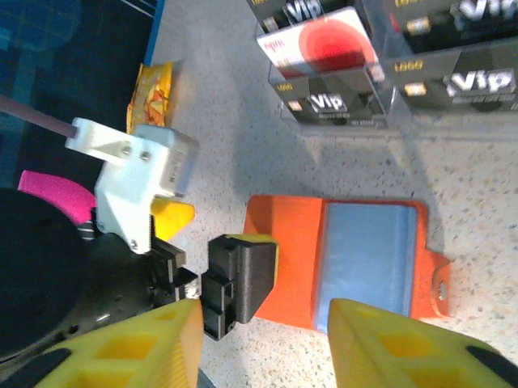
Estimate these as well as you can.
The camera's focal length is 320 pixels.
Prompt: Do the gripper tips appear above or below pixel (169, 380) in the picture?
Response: Above

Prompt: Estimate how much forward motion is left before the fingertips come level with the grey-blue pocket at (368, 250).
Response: 10.8 centimetres

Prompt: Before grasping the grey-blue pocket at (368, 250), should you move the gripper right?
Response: Yes

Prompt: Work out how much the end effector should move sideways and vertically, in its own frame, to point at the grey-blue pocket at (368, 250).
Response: Right: 7.2 centimetres / down: 5.5 centimetres

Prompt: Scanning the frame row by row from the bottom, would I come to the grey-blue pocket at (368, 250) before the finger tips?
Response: No

